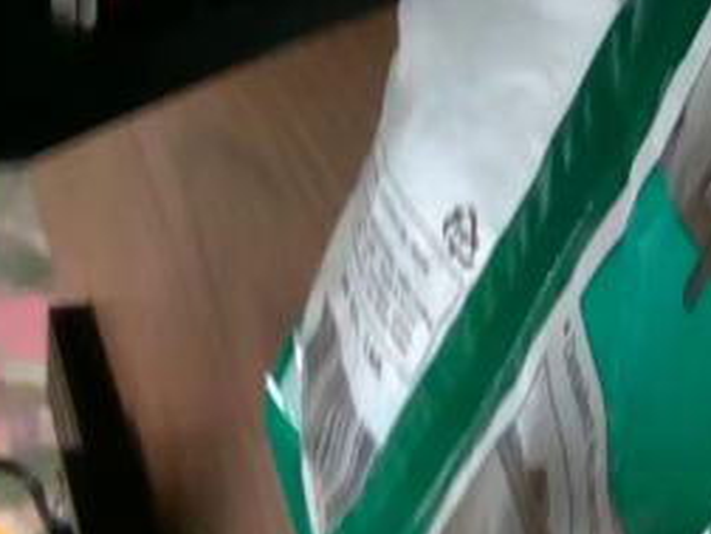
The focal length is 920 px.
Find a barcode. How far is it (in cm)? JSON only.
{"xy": [337, 439], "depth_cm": 16.9}
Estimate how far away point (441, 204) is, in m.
0.13
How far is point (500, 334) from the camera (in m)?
0.12
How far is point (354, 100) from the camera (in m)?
0.19
